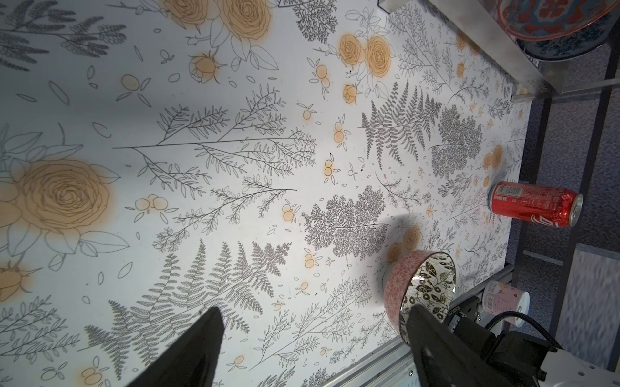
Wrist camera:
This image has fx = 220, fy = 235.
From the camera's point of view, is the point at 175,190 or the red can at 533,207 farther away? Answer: The red can at 533,207 is further away.
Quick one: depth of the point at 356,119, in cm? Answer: Approximately 24.3cm.
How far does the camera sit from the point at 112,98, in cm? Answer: Around 13.9cm.
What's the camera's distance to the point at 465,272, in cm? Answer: 44.5cm.
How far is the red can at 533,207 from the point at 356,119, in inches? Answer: approx 15.1in
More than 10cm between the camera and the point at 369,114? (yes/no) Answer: Yes
